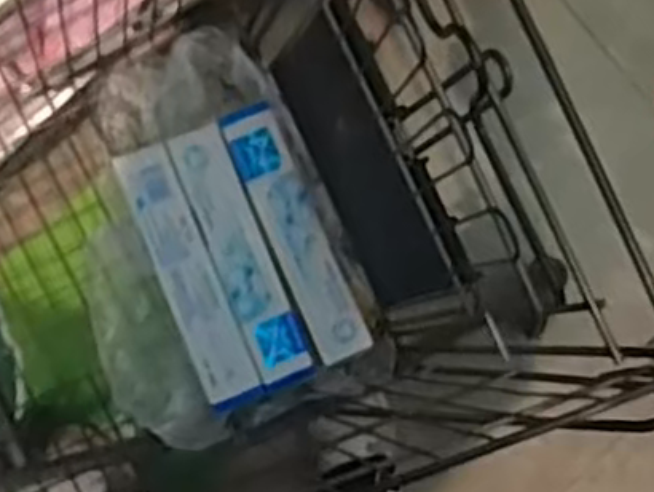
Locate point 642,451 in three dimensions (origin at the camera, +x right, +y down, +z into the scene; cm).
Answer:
(41.9, 27.3, 139.5)

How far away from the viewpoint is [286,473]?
1.064m

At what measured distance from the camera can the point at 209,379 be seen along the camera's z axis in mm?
942

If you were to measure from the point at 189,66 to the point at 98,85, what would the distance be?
10.8 cm

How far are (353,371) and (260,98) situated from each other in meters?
0.257

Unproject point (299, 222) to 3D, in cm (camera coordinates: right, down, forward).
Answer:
(-2.4, -2.0, 94.4)

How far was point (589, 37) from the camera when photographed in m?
1.484

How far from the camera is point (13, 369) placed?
1.342m

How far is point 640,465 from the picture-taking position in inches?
54.86

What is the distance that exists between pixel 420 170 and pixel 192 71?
0.977 ft

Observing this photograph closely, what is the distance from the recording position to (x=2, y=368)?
4.356 ft

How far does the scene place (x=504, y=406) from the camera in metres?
0.781

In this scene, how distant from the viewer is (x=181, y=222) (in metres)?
0.936

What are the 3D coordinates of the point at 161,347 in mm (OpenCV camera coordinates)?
(-148, 91, 990)

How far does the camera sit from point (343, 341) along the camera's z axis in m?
0.933

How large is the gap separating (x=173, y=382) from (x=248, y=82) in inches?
10.94

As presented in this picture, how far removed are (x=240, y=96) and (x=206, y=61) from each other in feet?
0.139
